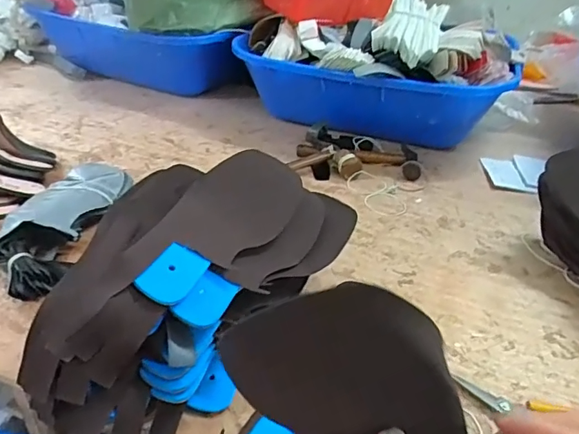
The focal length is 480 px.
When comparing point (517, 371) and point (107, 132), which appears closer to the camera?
point (517, 371)

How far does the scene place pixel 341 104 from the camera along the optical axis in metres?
0.967

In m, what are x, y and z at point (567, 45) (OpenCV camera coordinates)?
(0.726, -0.449, 1.259)

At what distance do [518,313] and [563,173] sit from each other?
20.6cm

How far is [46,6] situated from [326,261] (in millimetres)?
1094

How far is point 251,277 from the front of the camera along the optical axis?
0.506 metres

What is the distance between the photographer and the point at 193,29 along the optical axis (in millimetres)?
1071

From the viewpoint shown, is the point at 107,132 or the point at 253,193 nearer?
the point at 253,193

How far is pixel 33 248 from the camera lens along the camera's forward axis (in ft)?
2.132

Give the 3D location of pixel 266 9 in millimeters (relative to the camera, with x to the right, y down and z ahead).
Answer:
(-53, -484, 1124)

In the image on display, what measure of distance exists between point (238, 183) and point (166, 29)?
62.7 centimetres

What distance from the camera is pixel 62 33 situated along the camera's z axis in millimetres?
1219

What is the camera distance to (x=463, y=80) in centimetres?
88.0

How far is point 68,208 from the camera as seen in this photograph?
69.2 centimetres

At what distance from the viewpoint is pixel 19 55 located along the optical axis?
140.6cm

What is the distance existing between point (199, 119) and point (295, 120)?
8.74 inches

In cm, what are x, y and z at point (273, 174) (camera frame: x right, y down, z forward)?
(-1.9, -5.2, 59.1)

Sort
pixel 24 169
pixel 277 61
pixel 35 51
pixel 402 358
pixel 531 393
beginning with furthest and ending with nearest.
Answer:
pixel 35 51
pixel 277 61
pixel 24 169
pixel 531 393
pixel 402 358

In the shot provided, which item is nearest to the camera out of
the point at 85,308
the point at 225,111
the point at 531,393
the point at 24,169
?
the point at 85,308

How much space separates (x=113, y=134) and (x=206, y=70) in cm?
29.4

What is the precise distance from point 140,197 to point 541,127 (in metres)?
0.933

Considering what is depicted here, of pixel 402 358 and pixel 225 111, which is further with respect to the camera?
pixel 225 111

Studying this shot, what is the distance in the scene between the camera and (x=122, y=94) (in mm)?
1208
